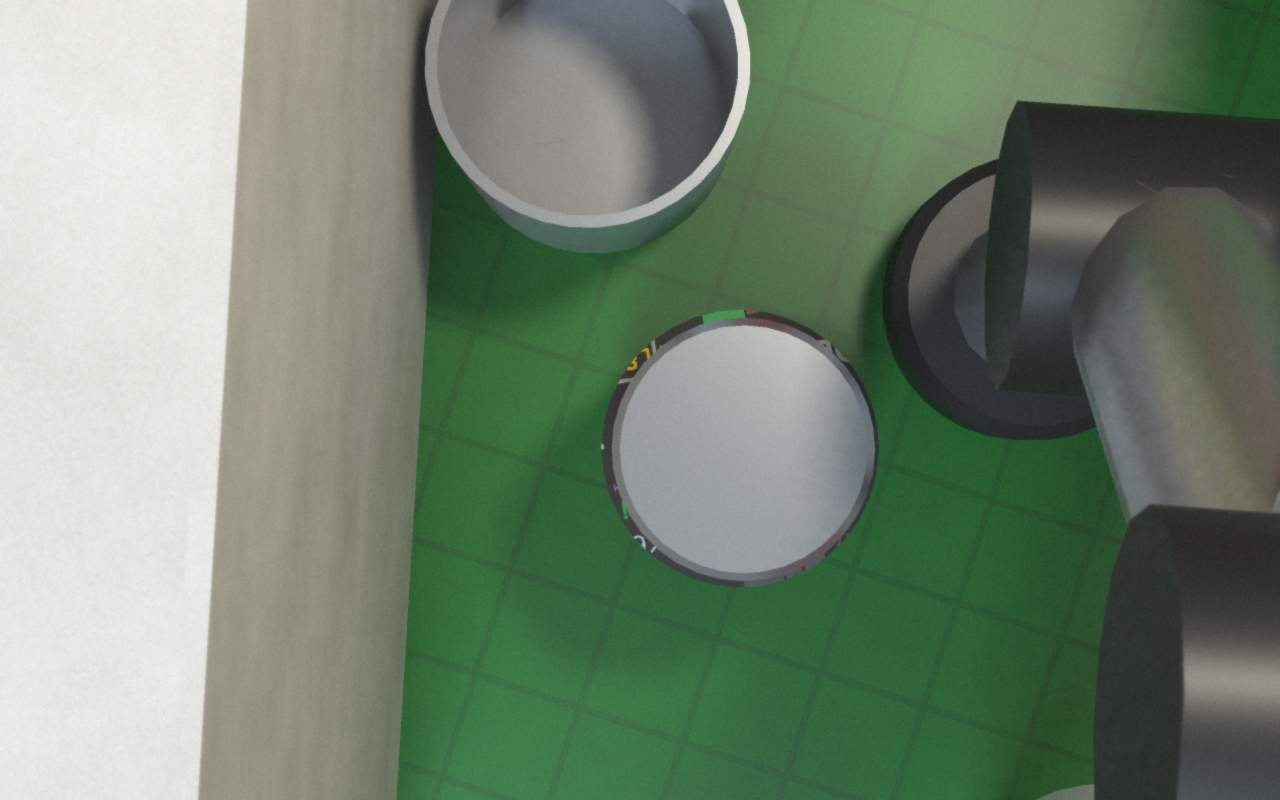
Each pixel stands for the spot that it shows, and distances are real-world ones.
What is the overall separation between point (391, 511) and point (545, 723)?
9.8 centimetres

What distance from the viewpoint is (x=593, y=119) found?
27.16 inches

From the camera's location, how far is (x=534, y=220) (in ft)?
2.000

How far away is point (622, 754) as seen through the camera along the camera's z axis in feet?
2.271

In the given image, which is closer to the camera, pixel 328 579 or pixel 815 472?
pixel 328 579

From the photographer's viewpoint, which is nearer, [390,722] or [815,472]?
[815,472]

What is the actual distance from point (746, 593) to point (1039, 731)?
9.3 cm

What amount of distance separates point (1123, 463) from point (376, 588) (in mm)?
245

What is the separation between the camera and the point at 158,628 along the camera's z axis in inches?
14.37

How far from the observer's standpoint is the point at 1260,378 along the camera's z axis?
39.6 cm

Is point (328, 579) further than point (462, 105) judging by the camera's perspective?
No

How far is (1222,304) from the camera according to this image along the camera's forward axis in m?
0.422

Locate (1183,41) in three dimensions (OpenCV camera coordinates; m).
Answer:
(0.157, -0.103, 0.694)

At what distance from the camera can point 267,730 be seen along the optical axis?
0.432 metres

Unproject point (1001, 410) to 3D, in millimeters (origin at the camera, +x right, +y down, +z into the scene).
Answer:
(99, 3, 658)

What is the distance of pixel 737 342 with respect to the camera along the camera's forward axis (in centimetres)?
58.8

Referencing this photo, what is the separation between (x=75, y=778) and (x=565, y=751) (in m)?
0.336

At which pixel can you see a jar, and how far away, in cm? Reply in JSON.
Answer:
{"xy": [740, 448], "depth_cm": 58.7}
